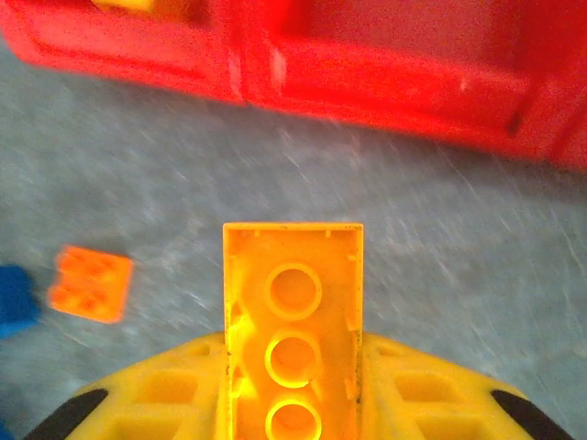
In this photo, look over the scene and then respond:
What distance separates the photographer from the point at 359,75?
5.20 inches

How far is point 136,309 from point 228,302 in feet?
0.40

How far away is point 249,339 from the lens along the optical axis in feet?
0.27

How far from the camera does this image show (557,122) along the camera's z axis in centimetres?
12.0

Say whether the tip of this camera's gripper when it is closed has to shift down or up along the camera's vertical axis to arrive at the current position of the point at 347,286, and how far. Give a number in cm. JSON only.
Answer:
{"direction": "up", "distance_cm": 1.9}

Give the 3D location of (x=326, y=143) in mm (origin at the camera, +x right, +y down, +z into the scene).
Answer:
(14, -36, 175)

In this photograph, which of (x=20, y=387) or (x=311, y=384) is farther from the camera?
(x=20, y=387)

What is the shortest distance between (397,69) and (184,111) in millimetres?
113

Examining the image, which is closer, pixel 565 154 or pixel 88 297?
pixel 565 154

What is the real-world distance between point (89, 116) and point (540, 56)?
8.48 inches

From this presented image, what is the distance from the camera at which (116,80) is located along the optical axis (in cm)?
19.7

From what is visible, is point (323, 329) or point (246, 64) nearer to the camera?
point (323, 329)

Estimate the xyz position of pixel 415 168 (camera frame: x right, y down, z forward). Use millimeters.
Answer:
(55, -23, 166)

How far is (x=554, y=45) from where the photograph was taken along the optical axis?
12.3cm

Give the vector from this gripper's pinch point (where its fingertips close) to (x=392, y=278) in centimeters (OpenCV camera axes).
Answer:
(4.2, -0.8, 6.8)

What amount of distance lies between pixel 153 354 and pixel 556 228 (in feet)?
0.64

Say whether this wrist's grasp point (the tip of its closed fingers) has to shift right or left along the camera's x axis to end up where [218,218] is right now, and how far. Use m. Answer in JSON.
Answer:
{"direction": "left", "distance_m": 0.039}

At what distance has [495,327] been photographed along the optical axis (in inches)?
6.01

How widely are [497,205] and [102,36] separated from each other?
0.19 m

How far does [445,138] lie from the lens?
0.459ft

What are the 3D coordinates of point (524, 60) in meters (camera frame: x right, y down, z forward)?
(0.093, -0.064, 0.146)

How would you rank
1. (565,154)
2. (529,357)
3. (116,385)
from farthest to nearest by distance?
(529,357), (565,154), (116,385)

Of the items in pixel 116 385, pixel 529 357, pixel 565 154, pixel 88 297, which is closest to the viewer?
pixel 116 385

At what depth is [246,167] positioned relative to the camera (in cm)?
17.9

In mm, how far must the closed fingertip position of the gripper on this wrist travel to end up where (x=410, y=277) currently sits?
84

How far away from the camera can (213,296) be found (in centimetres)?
17.3

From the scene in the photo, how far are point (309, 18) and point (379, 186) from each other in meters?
0.09
